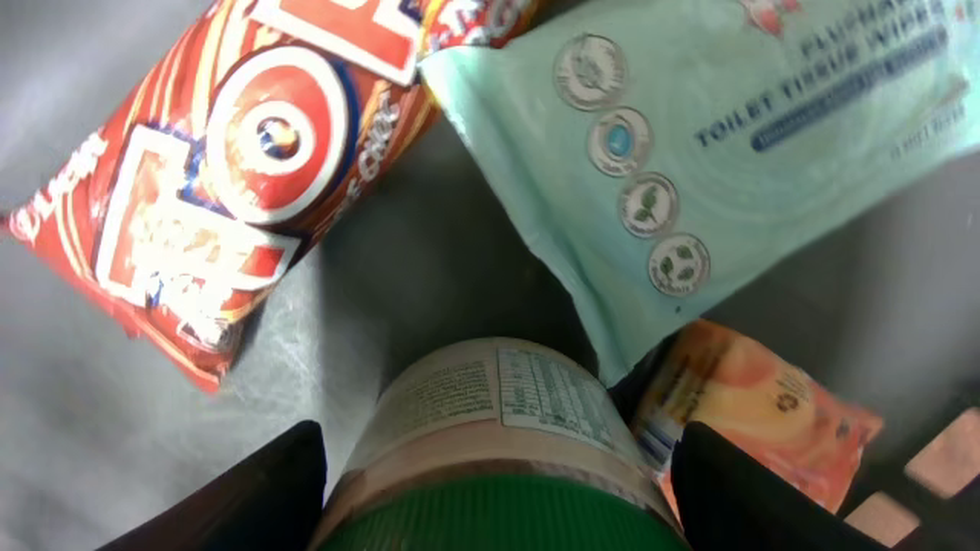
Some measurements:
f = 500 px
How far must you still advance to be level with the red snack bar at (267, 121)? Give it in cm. 2.3 cm.
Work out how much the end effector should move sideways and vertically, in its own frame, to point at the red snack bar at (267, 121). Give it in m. 0.041 m left, 0.058 m up.
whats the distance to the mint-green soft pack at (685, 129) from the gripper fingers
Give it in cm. 7.8 cm.
